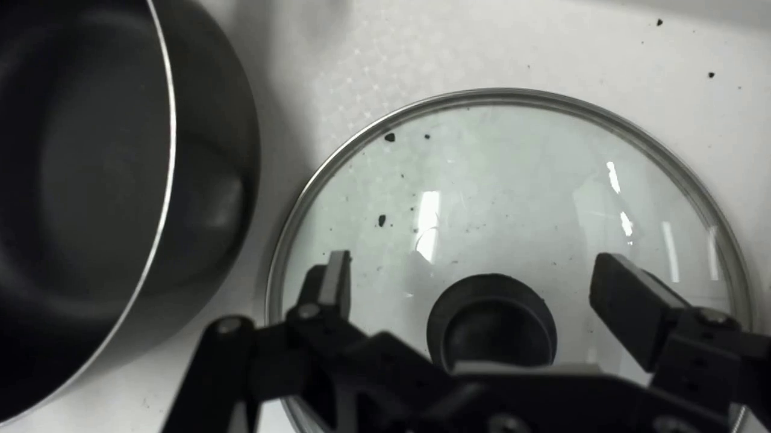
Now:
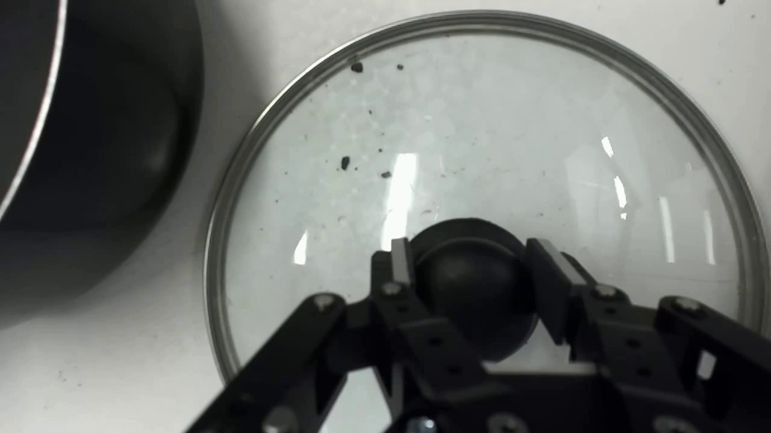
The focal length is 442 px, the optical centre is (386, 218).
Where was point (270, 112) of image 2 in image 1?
[316, 178]
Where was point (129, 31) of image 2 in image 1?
[212, 141]
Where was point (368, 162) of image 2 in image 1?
[402, 219]
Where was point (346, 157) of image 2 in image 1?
[382, 215]
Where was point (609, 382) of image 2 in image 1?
on the gripper
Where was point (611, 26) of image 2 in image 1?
[613, 97]
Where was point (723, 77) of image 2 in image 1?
[714, 141]
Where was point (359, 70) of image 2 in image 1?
[391, 139]
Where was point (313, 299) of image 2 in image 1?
on the gripper
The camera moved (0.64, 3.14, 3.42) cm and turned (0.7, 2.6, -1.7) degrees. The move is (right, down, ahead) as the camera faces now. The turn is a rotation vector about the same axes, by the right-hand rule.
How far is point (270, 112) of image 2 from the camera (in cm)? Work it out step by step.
In image 1: (316, 178)
Lens distortion: small
Without the rotation = (316, 178) rotated by (-0.7, -2.6, 1.7) degrees = (297, 181)
Parallax in y = 181 − 112 = 69 px
Pixels from centre = 181 − 218 = -37 px
Depth = (focal length × move down − pixels from centre × move ahead) ÷ parallax = (442 × 3.14 − (-37) × 3.42) ÷ 69 = (1387.88 − (-126.54)) ÷ 69 = 1514.42 ÷ 69 = 21.9 cm
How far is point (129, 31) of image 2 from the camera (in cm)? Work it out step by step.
In image 1: (212, 141)
Lens distortion: small
Without the rotation = (212, 141) rotated by (-0.7, -2.6, 1.7) degrees = (191, 140)
Parallax in y = 140 − 31 = 109 px
Pixels from centre = 140 − 218 = -78 px
Depth = (focal length × move down − pixels from centre × move ahead) ÷ parallax = (442 × 3.14 − (-78) × 3.42) ÷ 109 = (1387.88 − (-266.76)) ÷ 109 = 1654.64 ÷ 109 = 15.2 cm
